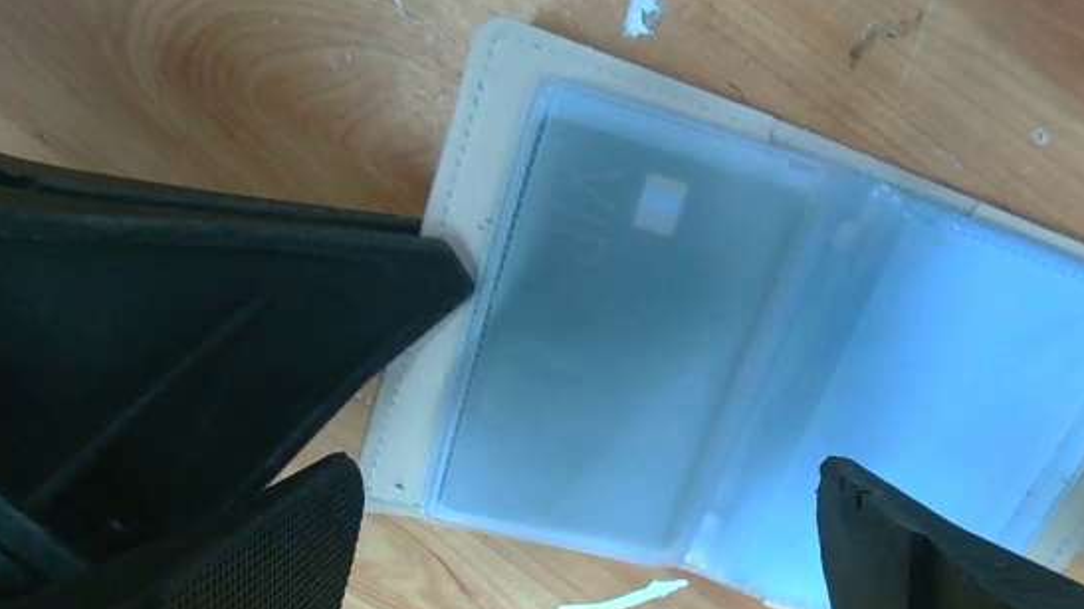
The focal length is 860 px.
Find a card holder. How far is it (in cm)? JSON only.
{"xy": [999, 346], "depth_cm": 17.8}
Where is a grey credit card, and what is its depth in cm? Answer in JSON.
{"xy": [621, 306], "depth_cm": 18.0}
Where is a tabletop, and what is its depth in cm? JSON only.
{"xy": [88, 14], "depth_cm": 17.5}
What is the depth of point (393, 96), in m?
0.17
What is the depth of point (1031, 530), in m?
0.19
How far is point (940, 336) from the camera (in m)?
0.18
